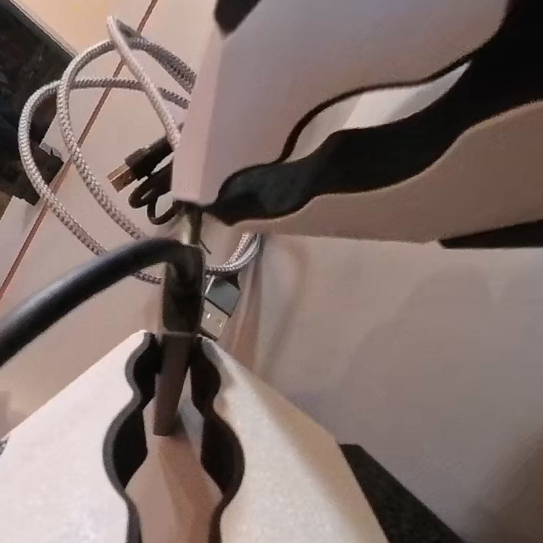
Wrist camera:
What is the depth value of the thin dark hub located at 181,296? 10.7 cm from the camera.
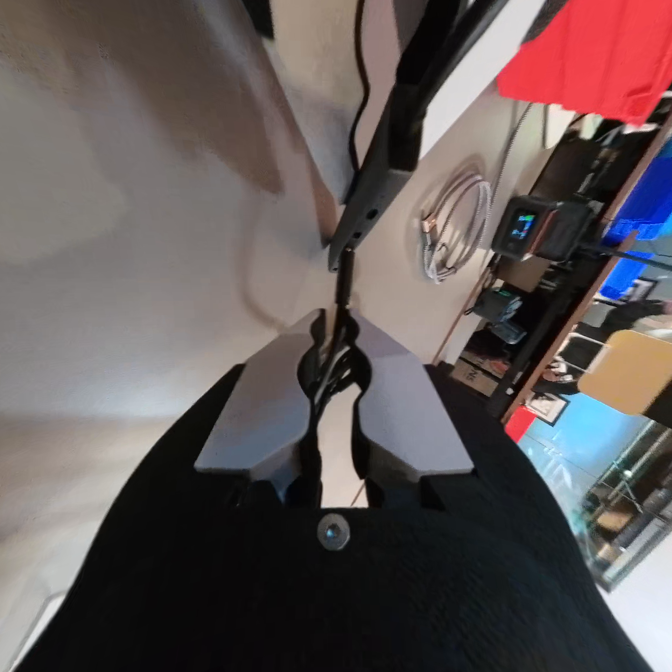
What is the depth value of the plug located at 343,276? 12.7 cm from the camera.
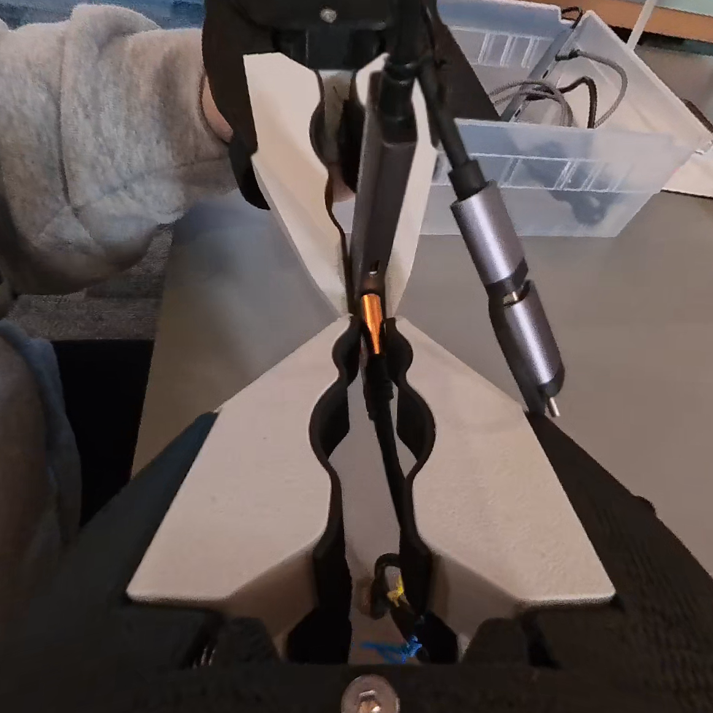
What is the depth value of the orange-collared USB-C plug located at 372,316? 14.6 cm from the camera.
